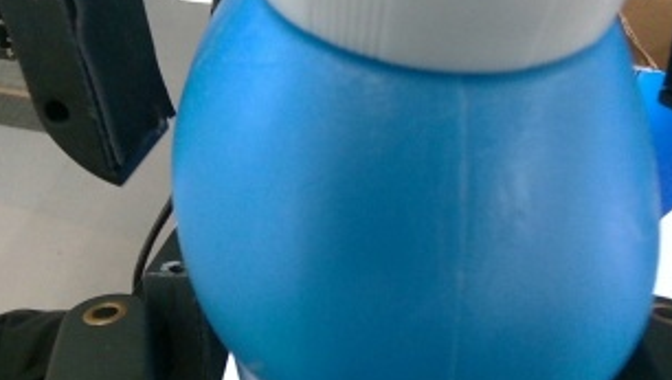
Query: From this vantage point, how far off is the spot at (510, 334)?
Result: 0.055 meters
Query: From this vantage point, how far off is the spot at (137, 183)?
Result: 1.219 meters
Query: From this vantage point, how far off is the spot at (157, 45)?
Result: 1.556 meters
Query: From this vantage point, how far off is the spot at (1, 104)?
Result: 1.331 meters
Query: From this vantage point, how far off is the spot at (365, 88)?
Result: 0.050 meters
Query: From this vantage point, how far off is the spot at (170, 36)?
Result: 1.588 meters
